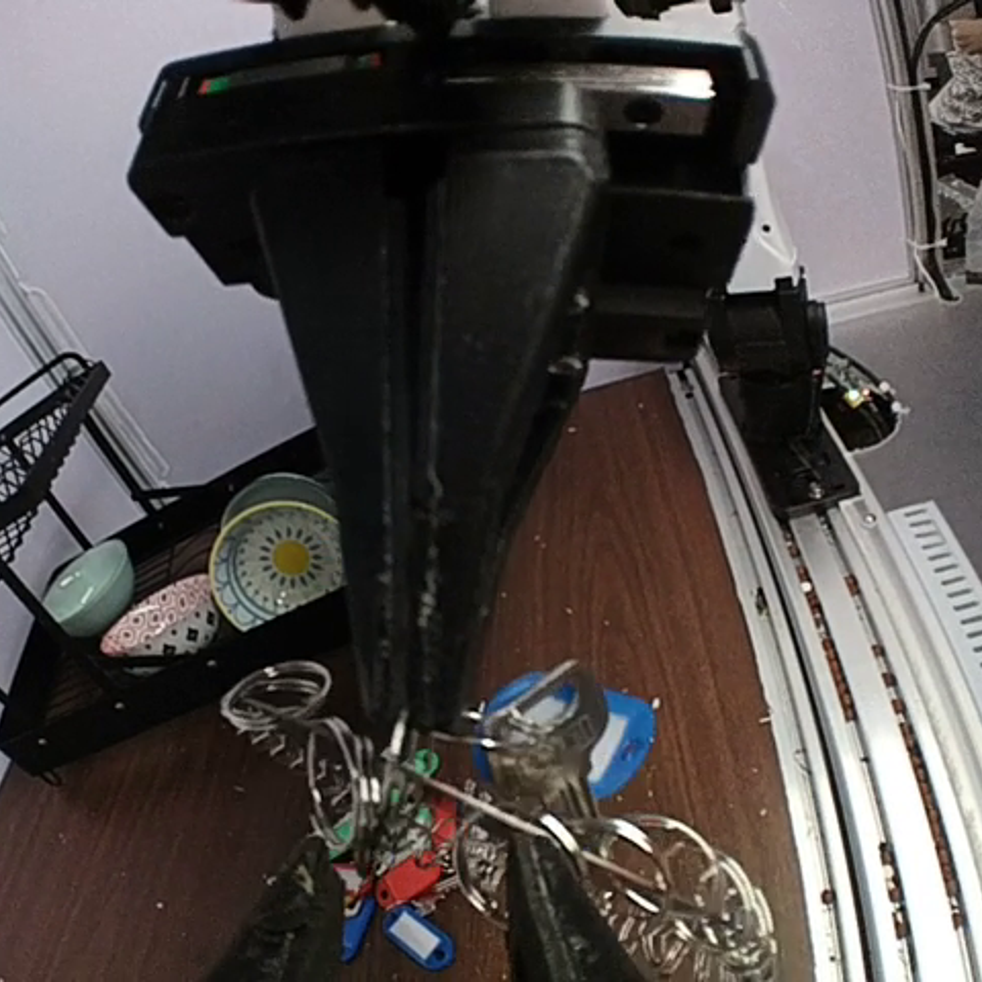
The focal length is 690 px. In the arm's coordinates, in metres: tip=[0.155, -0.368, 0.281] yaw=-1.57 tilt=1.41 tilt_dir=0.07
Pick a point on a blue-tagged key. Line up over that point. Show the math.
Blue-tagged key: pixel (410, 931)
Spot straight below the gripper: below the picture
Offset right in the picture ≈ -0.124 m
Offset up in the picture ≈ 0.092 m
Picture right, in the arm's axes = (cos(yaw), sin(yaw)) = (cos(-1.57), sin(-1.57)) = (0.001, -1.000)
Picture up, in the arm's axes = (-sin(yaw), cos(yaw)) = (1.000, 0.001)
Move = offset right × picture right + offset up × picture up = -0.124 × (0.001, -1.000) + 0.092 × (1.000, 0.001) = (0.092, 0.124) m
Goal = tip + move = (0.155, -0.368) + (0.092, 0.124) = (0.247, -0.244) m
Length of the move = √(0.092² + 0.124²) = 0.154 m
Lined up already (within 0.02 m)? 0.154 ≥ 0.02, so no
